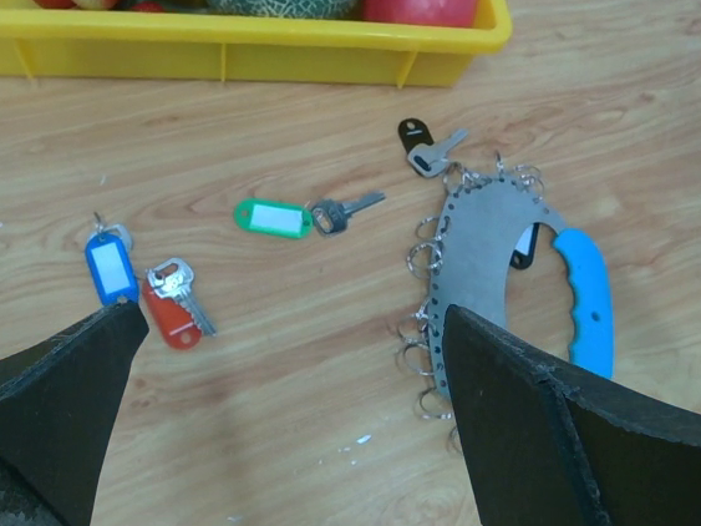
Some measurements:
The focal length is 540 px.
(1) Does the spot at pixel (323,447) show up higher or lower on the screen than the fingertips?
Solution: lower
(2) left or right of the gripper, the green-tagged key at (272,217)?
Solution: left
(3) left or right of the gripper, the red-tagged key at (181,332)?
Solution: left
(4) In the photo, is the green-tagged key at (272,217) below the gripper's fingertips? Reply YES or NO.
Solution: NO
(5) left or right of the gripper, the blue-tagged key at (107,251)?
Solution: left
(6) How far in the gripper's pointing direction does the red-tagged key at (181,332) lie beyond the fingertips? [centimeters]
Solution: 7.5
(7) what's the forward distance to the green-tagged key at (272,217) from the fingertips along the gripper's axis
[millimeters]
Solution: 148
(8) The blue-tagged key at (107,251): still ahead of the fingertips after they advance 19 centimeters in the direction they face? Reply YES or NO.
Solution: NO
